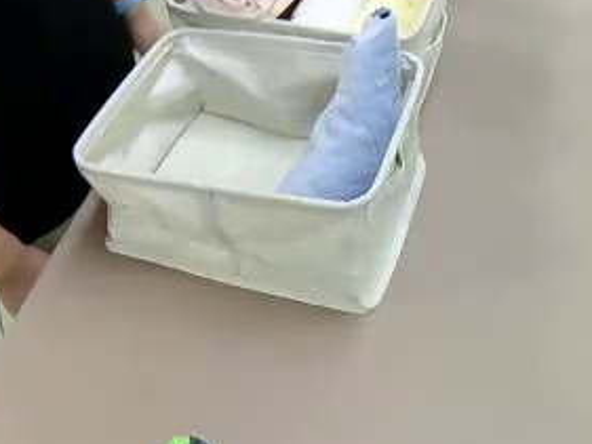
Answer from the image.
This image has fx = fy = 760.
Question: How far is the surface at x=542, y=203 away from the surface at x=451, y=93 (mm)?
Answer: 191 millimeters

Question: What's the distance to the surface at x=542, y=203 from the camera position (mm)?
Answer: 758 millimeters

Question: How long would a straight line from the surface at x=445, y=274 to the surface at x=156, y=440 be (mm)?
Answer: 304 millimeters

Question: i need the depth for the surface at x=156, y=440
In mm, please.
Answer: 612 millimeters

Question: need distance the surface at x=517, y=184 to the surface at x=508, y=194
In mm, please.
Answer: 21 millimeters

